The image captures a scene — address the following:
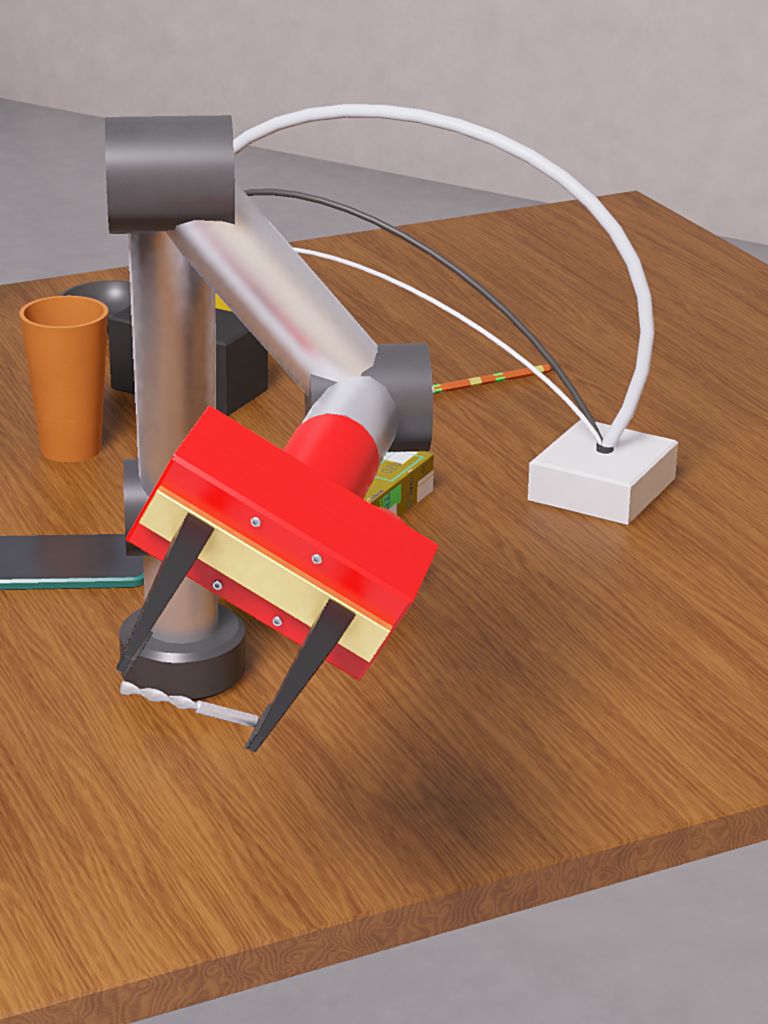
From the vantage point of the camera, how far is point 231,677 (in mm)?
1452

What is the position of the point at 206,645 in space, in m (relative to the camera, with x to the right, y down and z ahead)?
(-0.112, 0.084, 1.439)

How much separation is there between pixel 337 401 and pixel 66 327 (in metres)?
0.533

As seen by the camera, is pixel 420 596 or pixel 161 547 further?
pixel 420 596

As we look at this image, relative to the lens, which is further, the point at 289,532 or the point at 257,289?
the point at 257,289

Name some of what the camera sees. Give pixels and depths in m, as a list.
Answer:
- cup [66, 373]: 1.718 m

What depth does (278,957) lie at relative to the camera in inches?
48.60

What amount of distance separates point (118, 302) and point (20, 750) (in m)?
0.724

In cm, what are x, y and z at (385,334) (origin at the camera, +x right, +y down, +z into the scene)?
(0.1, -15.5, 200.0)

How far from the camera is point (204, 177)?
1186 millimetres

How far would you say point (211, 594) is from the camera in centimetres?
143.8

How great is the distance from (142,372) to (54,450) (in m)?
0.461

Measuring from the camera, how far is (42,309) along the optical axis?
5.742 ft

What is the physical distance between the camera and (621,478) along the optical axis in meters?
1.667

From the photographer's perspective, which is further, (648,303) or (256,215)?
(648,303)

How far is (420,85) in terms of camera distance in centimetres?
480.7

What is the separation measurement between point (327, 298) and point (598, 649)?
1.258ft

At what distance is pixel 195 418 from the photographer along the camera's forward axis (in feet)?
4.372
